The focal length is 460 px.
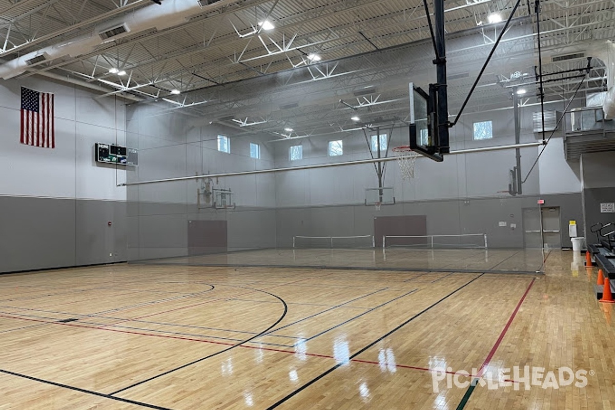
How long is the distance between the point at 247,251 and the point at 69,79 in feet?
32.9

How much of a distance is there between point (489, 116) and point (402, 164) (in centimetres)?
335

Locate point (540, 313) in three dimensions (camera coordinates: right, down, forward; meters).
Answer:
(3.67, 1.70, 7.19)

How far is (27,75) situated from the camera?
16.8 meters

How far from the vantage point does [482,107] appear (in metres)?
13.7

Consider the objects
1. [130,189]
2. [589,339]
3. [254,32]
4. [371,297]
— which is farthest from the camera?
[130,189]

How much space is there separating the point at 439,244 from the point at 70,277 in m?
13.9

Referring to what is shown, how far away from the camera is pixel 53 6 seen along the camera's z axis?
13.1 m

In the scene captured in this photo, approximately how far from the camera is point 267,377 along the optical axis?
14.4ft

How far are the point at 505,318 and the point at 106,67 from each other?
55.7ft

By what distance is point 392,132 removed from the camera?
51.0 ft

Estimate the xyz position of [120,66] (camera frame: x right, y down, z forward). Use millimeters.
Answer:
(-7191, -5322, 17562)

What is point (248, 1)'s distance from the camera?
41.8 feet

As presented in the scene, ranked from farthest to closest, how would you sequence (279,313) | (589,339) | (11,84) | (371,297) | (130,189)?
(130,189)
(11,84)
(371,297)
(279,313)
(589,339)

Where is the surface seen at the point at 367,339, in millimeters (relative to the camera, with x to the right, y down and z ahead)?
(760, 1699, 5777)

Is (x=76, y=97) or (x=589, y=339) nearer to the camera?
(x=589, y=339)

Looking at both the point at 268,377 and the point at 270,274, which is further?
the point at 270,274

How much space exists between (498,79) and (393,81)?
3252 mm

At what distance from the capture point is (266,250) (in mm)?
18609

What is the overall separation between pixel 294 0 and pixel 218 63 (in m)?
5.44

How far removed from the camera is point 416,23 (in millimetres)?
14531

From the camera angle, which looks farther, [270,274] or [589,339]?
[270,274]

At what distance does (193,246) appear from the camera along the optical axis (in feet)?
64.7
